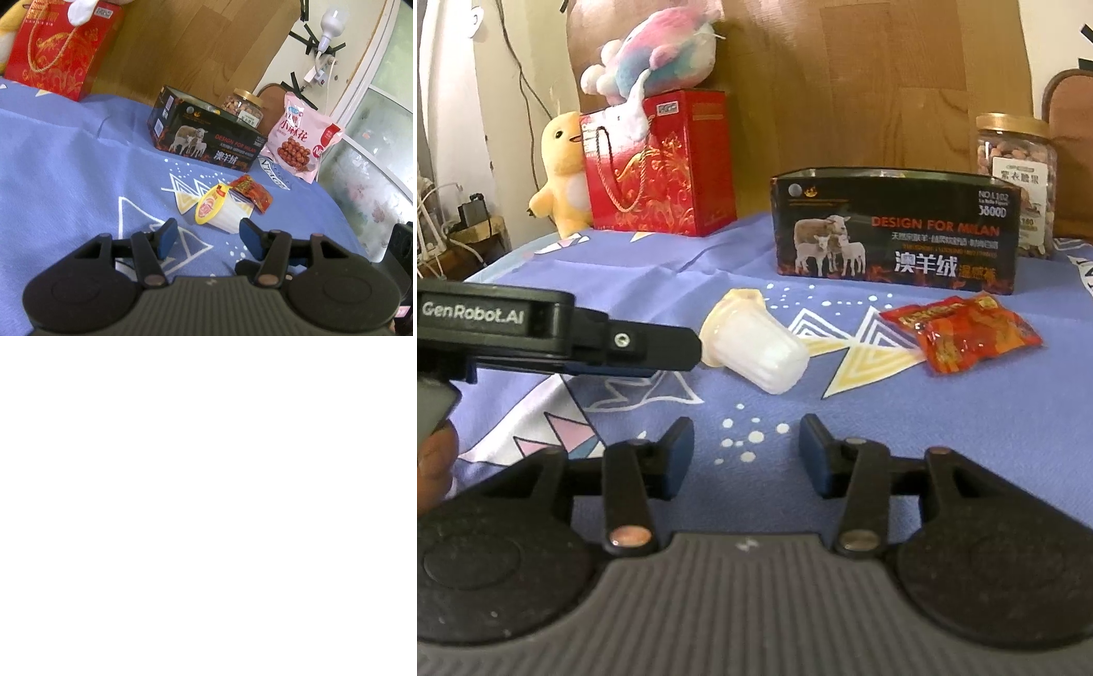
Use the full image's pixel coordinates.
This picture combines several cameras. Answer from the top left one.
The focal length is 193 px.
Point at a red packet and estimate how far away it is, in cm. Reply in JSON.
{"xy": [251, 192], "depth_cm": 29.4}
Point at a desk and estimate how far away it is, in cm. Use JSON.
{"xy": [64, 168], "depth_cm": 14.6}
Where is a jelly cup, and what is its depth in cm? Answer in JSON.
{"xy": [222, 210], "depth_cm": 18.2}
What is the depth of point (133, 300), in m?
0.05
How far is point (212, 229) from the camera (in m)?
0.20
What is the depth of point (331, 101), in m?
0.65
